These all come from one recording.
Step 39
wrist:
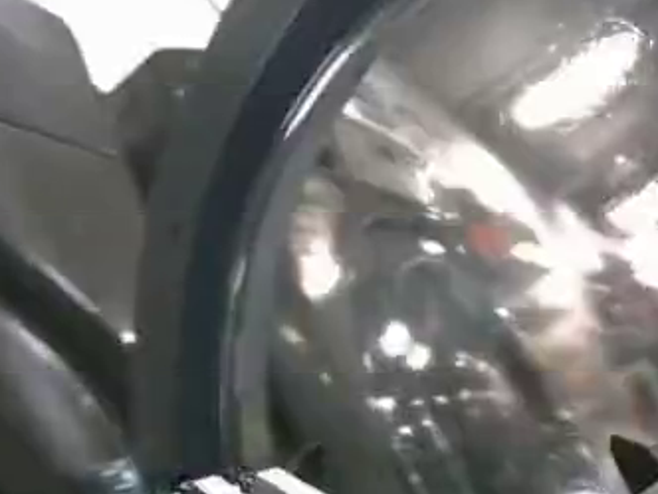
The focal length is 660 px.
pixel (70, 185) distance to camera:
47.1 cm.
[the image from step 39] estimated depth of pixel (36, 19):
55.5 cm.
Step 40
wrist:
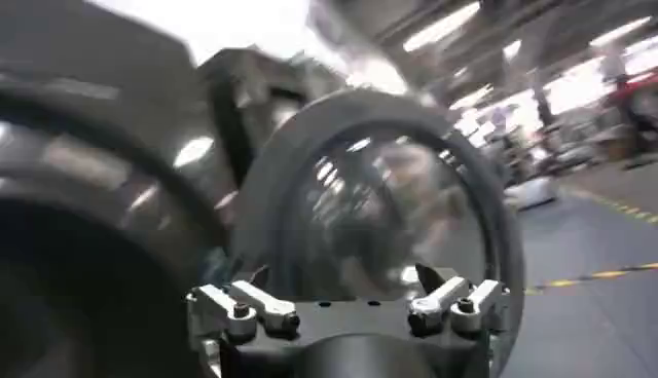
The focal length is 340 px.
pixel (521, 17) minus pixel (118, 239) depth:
667.7 cm.
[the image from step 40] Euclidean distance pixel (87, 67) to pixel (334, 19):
447.1 cm.
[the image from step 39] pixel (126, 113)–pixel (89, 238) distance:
23.1 cm.
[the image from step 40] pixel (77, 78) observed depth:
38.0 cm.
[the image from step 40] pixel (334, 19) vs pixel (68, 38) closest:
Pixel (68, 38).
